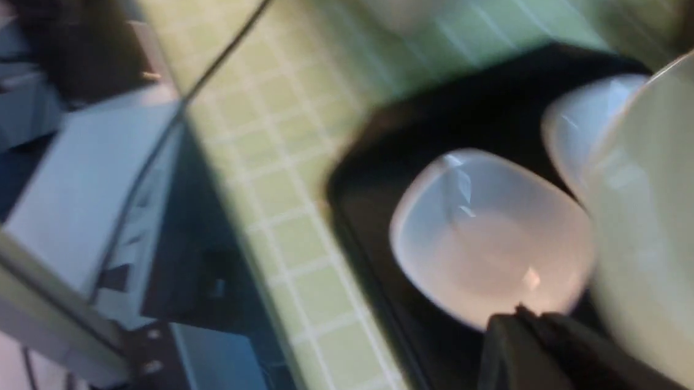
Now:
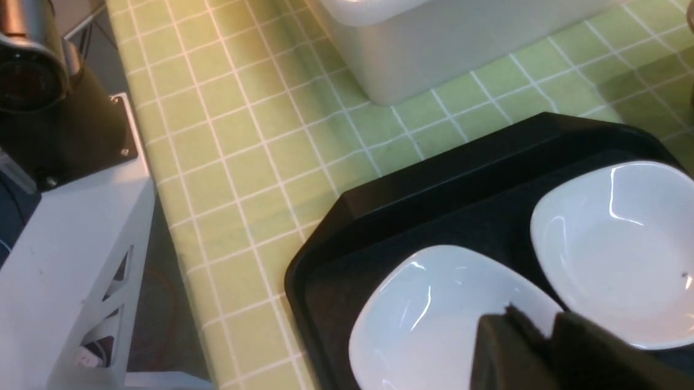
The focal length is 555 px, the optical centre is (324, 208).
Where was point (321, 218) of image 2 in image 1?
[352, 136]
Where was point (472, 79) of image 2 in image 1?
[479, 16]
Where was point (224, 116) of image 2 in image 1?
[245, 45]
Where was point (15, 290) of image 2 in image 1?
[38, 212]
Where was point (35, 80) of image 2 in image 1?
moved
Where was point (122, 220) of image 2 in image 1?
[148, 143]
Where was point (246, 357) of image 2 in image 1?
[289, 257]
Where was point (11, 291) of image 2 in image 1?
[33, 213]
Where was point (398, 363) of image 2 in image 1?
[432, 256]
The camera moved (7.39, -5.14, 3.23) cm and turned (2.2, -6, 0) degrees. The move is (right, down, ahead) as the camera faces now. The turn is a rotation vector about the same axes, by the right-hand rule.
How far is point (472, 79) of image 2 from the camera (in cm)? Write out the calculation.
Same point in image 1: (479, 16)
Lens distortion: small
Corrected for the turn = (479, 16) rotated by (-2.2, 6, 0) degrees = (541, 33)
Disparity in x = 541 - 472 = 69 px
Pixels from centre = 541 - 324 = 217 px
Depth = (focal length * move right - pixels from centre * move ahead) / disparity = (555 * 7.39 - 217 * 3.23) / 69 = (4101.45 - 700.91) / 69 = 3400.54 / 69 = 49.3 cm
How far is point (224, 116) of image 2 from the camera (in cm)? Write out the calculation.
Same point in image 1: (245, 45)
Lens distortion: small
Corrected for the turn = (245, 45) rotated by (-2.2, 6, 0) degrees = (304, 69)
Disparity in x = 304 - 224 = 80 px
Pixels from centre = 304 - 324 = -20 px
Depth = (focal length * move right - pixels from centre * move ahead) / disparity = (555 * 7.39 - (-20) * 3.23) / 80 = (4101.45 - (-64.6)) / 80 = 4166.05 / 80 = 52.1 cm
